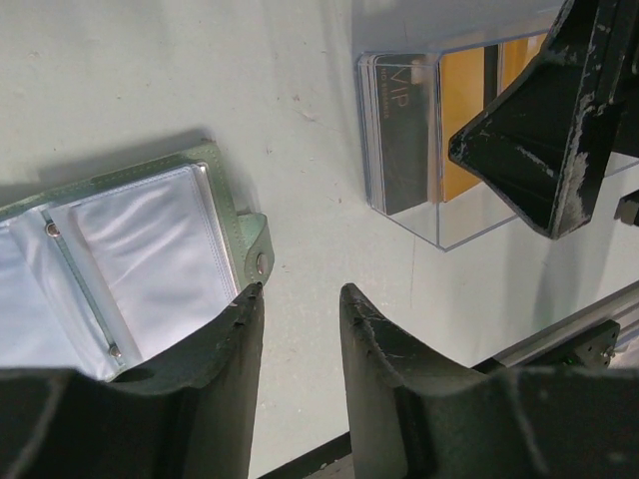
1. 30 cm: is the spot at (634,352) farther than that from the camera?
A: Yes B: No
A: Yes
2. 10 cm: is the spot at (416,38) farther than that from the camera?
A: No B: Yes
B: Yes
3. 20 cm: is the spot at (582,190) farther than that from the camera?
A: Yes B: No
B: No
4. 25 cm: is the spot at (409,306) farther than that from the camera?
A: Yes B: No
A: Yes
